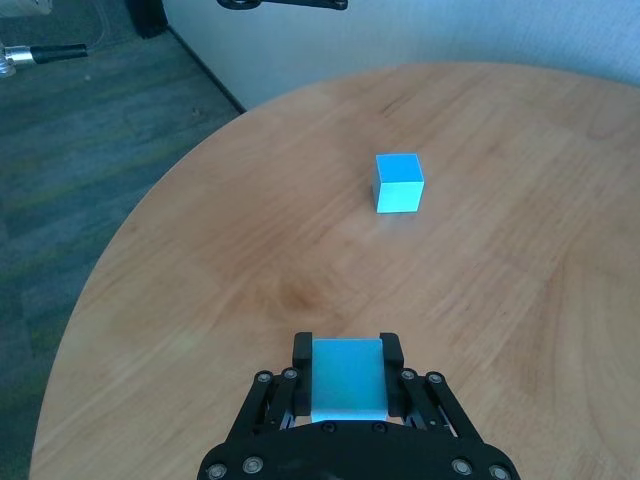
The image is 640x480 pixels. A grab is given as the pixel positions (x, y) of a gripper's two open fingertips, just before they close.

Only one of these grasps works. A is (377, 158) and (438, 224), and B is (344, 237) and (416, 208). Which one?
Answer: A

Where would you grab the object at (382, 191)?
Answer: [[359, 192], [430, 190]]

